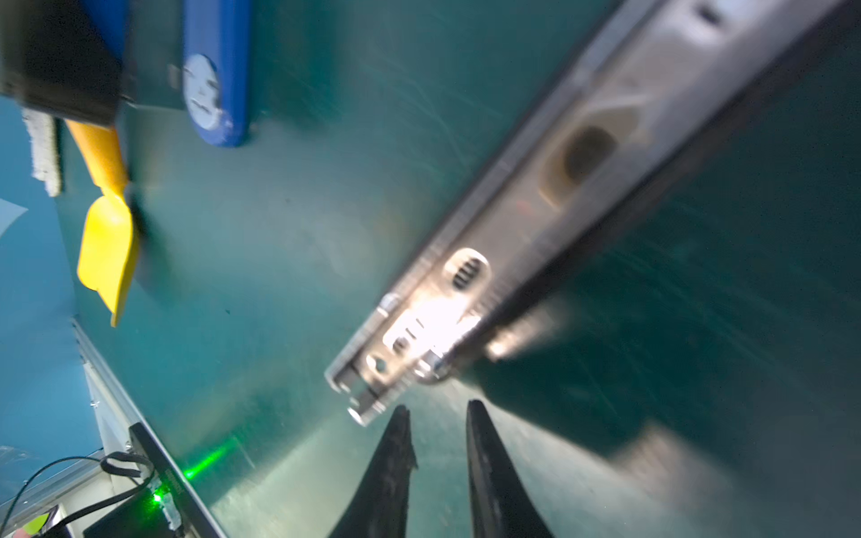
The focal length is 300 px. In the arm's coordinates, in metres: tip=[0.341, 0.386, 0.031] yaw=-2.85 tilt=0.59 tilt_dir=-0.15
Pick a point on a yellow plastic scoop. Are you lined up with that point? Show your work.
Yellow plastic scoop: pixel (109, 243)
Going straight down, the gripper lands at: (452, 389)
Offset right in the picture ≈ -0.279 m
Offset up in the picture ≈ 0.022 m
Picture right, in the arm's axes = (cos(yaw), sin(yaw)) = (cos(-2.85), sin(-2.85)) = (-0.958, -0.287)
Picture up, in the arm's axes = (-sin(yaw), cos(yaw)) = (0.287, -0.958)
Move = offset right * picture right + offset up * picture up = -0.279 * (-0.958, -0.287) + 0.022 * (0.287, -0.958) = (0.274, 0.059) m
Target = tip + move = (0.341, 0.386) + (0.274, 0.059) = (0.615, 0.445) m
Length of the move = sqrt(0.274^2 + 0.059^2) = 0.280 m
Lined up (within 0.02 m)? 0.280 >= 0.02, so no
